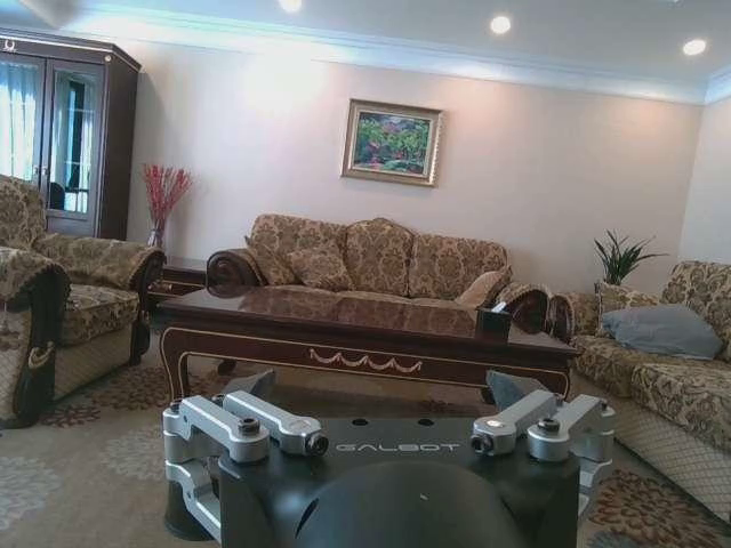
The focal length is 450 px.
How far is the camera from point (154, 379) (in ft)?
7.599

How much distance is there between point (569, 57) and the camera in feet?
12.054

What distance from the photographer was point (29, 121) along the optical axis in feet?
11.136

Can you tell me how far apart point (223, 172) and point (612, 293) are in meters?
3.063

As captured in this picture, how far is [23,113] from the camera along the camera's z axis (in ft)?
11.111

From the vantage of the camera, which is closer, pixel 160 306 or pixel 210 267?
pixel 160 306

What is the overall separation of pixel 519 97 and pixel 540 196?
2.811 feet

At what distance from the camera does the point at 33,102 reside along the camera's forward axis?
3.369 meters

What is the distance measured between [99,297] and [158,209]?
1.798m

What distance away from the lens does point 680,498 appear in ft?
5.631

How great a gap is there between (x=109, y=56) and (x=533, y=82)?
132.28 inches

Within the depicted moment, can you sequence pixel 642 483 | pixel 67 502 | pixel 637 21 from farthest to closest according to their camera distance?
pixel 637 21, pixel 642 483, pixel 67 502

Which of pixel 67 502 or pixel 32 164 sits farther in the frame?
pixel 32 164

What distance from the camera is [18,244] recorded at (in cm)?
212.7

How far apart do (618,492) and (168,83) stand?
4.111 m

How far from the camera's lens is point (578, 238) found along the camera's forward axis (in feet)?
12.638

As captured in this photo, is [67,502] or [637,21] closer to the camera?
[67,502]

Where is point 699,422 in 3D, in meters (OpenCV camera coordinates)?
(1.219, 0.527, 1.588)

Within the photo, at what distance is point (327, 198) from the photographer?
150.69 inches

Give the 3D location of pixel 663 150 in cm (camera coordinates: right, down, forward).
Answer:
(260.3, -108.7, 380.3)

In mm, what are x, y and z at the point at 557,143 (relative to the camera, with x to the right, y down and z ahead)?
(1687, -1136, 3788)

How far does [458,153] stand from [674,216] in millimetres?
1966

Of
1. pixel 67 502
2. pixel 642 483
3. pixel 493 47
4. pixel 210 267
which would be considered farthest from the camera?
pixel 493 47
